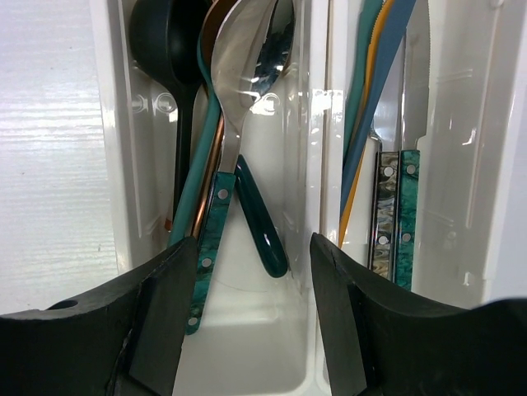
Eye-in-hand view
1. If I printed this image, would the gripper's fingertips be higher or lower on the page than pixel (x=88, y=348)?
Higher
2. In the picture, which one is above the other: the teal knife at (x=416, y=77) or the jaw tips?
The teal knife at (x=416, y=77)
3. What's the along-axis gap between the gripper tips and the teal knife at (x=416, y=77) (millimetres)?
Approx. 111mm
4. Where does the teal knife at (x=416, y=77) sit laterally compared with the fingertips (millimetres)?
102mm right
